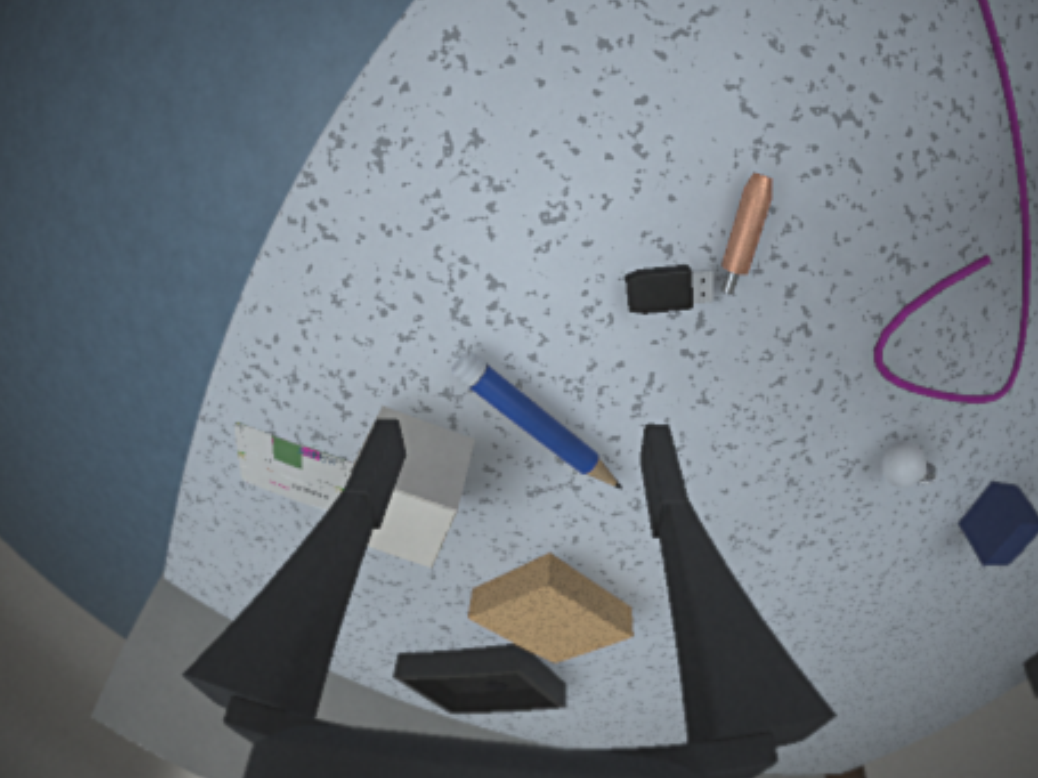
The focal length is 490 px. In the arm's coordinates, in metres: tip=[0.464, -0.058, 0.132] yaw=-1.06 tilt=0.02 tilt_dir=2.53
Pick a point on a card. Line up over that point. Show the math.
Card: at (290, 468)
Where the gripper would land: (540, 296)
Offset right in the picture ≈ -0.155 m
Offset up in the picture ≈ -0.111 m
Picture right, in the arm's axes = (cos(yaw), sin(yaw)) = (cos(-1.06), sin(-1.06)) = (0.489, -0.872)
Picture up, in the arm's axes = (-sin(yaw), cos(yaw)) = (0.872, 0.489)
Move = offset right * picture right + offset up * picture up = -0.155 * (0.489, -0.872) + (-0.111) * (0.872, 0.489) = (-0.173, 0.081) m
New position = tip + move = (0.464, -0.058) + (-0.173, 0.081) = (0.291, 0.023) m
Distance to move = sqrt((-0.173)^2 + 0.081^2) = 0.191 m
Lined up before the move (within 0.02 m)? 0.191 >= 0.02, so no
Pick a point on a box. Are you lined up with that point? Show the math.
Box: at (550, 610)
Where the gripper would land: (540, 296)
Offset right in the picture ≈ 0.008 m
Offset up in the picture ≈ -0.201 m
Picture right, in the arm's axes = (cos(yaw), sin(yaw)) = (cos(-1.06), sin(-1.06)) = (0.489, -0.872)
Picture up, in the arm's axes = (-sin(yaw), cos(yaw)) = (0.872, 0.489)
Move = offset right * picture right + offset up * picture up = 0.008 * (0.489, -0.872) + (-0.201) * (0.872, 0.489) = (-0.171, -0.105) m
New position = tip + move = (0.464, -0.058) + (-0.171, -0.105) = (0.293, -0.163) m
Distance to move = sqrt((-0.171)^2 + (-0.105)^2) = 0.201 m
Lined up (within 0.02 m)? 0.201 >= 0.02, so no
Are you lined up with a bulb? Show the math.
Bulb: at (906, 466)
Where the gripper would land: (540, 296)
Offset right in the picture ≈ 0.206 m
Offset up in the picture ≈ -0.076 m
Picture right, in the arm's axes = (cos(yaw), sin(yaw)) = (cos(-1.06), sin(-1.06)) = (0.489, -0.872)
Picture up, in the arm's axes = (-sin(yaw), cos(yaw)) = (0.872, 0.489)
Move = offset right * picture right + offset up * picture up = 0.206 * (0.489, -0.872) + (-0.076) * (0.872, 0.489) = (0.034, -0.217) m
New position = tip + move = (0.464, -0.058) + (0.034, -0.217) = (0.498, -0.275) m
Distance to move = sqrt(0.034^2 + (-0.217)^2) = 0.220 m
Lined up (within 0.02 m)? 0.220 >= 0.02, so no
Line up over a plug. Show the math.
Plug: at (667, 288)
Where the gripper would land: (540, 296)
Offset right in the picture ≈ 0.052 m
Offset up in the picture ≈ 0.010 m
Picture right, in the arm's axes = (cos(yaw), sin(yaw)) = (cos(-1.06), sin(-1.06)) = (0.489, -0.872)
Picture up, in the arm's axes = (-sin(yaw), cos(yaw)) = (0.872, 0.489)
Move = offset right * picture right + offset up * picture up = 0.052 * (0.489, -0.872) + 0.010 * (0.872, 0.489) = (0.034, -0.040) m
New position = tip + move = (0.464, -0.058) + (0.034, -0.040) = (0.498, -0.098) m
Distance to move = sqrt(0.034^2 + (-0.040)^2) = 0.052 m
Lined up before the move (within 0.02 m)? 0.052 >= 0.02, so no
